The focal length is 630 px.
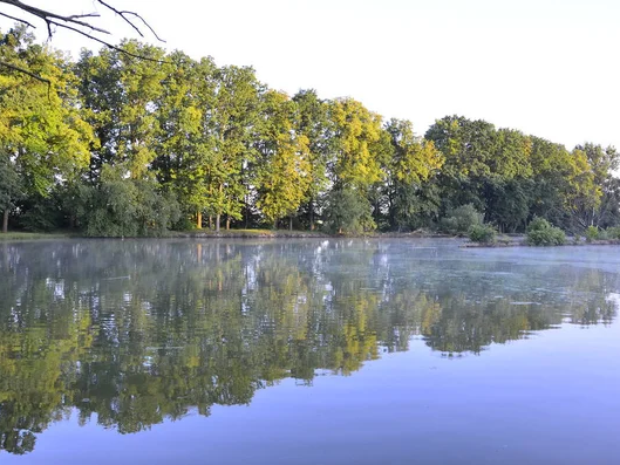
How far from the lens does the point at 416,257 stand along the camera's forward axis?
24.3 metres

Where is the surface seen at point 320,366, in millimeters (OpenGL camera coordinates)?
(103, -1314, -6162)

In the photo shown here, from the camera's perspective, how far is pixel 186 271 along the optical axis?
16.3 meters

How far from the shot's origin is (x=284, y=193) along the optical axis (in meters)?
50.0

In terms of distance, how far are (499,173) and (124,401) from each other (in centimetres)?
6396

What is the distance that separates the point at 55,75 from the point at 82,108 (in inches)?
181

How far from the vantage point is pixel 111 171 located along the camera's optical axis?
1552 inches

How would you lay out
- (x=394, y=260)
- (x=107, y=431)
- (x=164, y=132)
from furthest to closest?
(x=164, y=132) → (x=394, y=260) → (x=107, y=431)

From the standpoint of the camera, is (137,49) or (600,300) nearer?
(600,300)

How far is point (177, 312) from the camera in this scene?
9.27m

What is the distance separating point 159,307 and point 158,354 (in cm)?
326

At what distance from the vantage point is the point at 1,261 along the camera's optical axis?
59.9 ft

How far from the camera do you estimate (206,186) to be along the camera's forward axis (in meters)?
46.3

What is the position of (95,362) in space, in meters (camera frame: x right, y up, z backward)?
(-2.10, -1.27, -6.11)

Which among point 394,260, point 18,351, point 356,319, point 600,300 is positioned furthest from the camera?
point 394,260

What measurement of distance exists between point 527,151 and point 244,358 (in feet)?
226

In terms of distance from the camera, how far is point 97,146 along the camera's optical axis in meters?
41.8

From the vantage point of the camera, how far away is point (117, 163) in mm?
41441

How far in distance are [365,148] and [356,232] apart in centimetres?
800

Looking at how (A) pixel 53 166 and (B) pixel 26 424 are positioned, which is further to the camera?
(A) pixel 53 166

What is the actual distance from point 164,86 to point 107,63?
168 inches

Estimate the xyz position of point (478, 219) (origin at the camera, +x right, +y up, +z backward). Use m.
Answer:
(14.37, 1.10, -53.49)

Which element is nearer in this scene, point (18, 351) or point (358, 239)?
point (18, 351)
